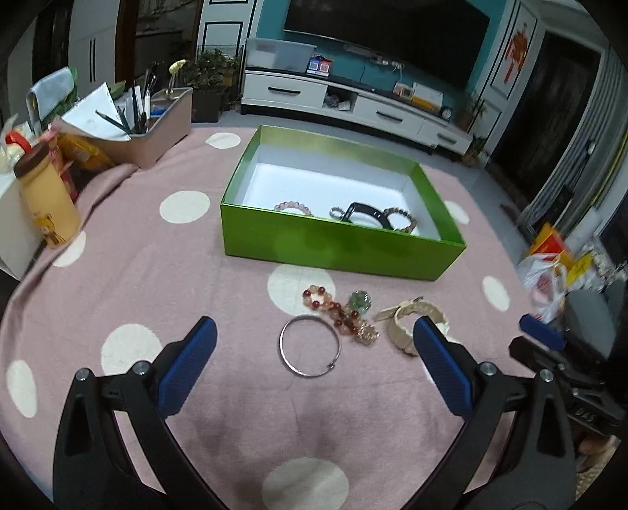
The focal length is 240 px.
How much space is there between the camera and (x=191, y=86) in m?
1.362

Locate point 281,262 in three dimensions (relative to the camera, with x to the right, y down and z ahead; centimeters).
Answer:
(-3.7, 1.5, 27.1)

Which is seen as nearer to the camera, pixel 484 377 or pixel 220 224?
pixel 484 377

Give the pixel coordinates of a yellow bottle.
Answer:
(47, 196)

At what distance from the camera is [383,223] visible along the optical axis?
33.7cm

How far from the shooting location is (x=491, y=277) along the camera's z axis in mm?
342

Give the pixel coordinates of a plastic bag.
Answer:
(549, 283)

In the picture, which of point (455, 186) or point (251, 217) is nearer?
point (251, 217)

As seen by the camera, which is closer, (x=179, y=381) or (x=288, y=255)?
(x=179, y=381)

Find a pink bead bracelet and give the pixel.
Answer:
[293,206]

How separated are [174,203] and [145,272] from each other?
0.386 feet

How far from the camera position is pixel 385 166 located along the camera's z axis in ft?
1.289

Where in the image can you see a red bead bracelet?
[333,310]

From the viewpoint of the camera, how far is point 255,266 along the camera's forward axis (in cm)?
25.9

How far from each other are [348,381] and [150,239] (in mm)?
272

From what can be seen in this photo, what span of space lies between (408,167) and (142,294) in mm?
440

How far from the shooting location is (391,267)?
275 millimetres

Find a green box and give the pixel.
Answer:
(333, 243)

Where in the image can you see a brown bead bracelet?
[402,220]

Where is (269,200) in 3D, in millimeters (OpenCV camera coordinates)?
(-62, -68, 331)

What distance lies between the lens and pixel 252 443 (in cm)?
14.3

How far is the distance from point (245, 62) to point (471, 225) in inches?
68.05

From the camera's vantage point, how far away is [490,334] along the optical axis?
0.263 m
